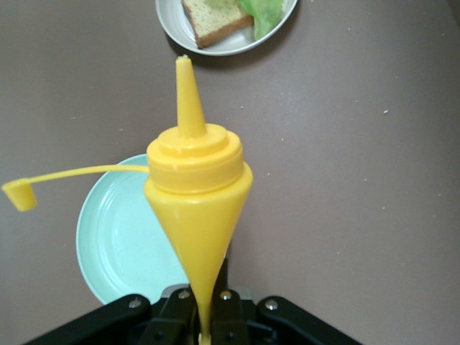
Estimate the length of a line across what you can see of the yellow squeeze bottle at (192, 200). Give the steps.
True size: about 3.8 cm
Edges: (156, 214), (252, 179)
Size in pixels = sqrt((252 - 156)^2 + (214 - 179)^2) = 102 px
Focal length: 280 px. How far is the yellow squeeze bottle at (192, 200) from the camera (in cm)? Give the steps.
Distance = focal length * true size / size in pixels = 280 * 3.8 / 102 = 10.4 cm
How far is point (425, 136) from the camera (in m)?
0.315
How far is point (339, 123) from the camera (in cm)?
33.7
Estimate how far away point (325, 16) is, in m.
0.364
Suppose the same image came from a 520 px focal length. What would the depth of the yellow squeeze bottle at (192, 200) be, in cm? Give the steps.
Distance = focal length * true size / size in pixels = 520 * 3.8 / 102 = 19.4 cm
